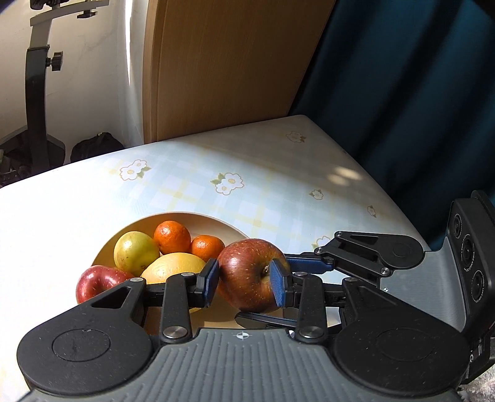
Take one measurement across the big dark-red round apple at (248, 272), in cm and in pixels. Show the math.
Real size ≈ 5.4 cm
Edge pixels: (239, 310), (257, 238)
Apparent size = √((257 - 239)² + (310 - 238)²) = 74 px
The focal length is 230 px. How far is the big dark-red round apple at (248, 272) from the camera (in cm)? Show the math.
Depth = focal length × real size / apparent size = 230 × 5.4 / 74 = 16.8 cm
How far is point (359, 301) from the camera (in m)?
0.074
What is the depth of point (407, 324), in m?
0.054
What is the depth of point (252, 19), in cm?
26.6
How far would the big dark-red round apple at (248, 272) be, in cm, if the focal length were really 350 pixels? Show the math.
Depth = focal length × real size / apparent size = 350 × 5.4 / 74 = 25.5 cm
